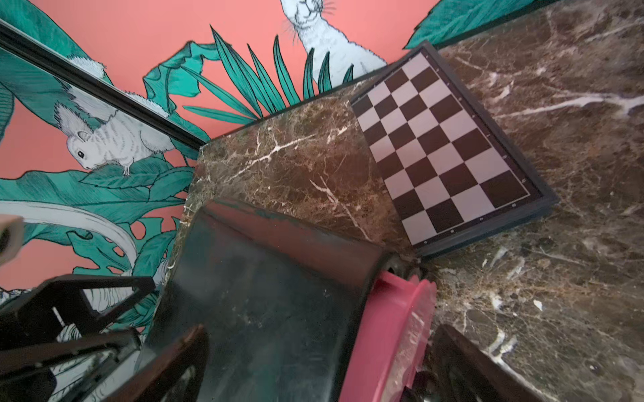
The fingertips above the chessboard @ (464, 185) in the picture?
No.
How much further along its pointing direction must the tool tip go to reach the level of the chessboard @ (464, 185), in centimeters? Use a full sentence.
The chessboard @ (464, 185) lies ahead of the gripper tips, along the gripper axis, by 15.8 centimeters.
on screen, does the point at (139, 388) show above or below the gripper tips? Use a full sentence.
In the shot, the point at (139, 388) is below the gripper tips.
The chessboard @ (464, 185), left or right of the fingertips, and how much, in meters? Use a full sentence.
For the fingers to line up with the chessboard @ (464, 185), the hand should shift 0.149 meters to the right.
